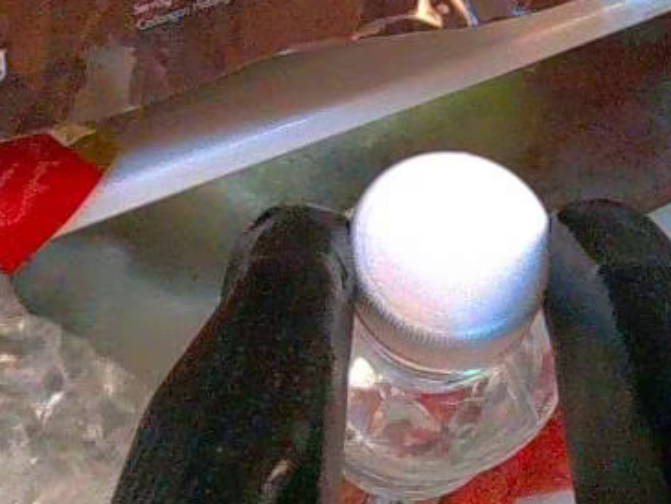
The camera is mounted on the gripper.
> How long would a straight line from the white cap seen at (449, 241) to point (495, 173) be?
12 mm
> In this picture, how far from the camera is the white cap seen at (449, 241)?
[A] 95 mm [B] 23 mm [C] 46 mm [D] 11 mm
A
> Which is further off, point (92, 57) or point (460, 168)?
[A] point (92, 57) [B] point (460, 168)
A
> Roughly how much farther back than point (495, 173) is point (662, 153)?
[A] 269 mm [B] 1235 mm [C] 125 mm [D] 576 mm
A
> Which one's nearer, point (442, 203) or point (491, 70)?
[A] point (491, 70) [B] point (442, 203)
B
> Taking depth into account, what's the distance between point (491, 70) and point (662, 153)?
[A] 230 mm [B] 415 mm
A
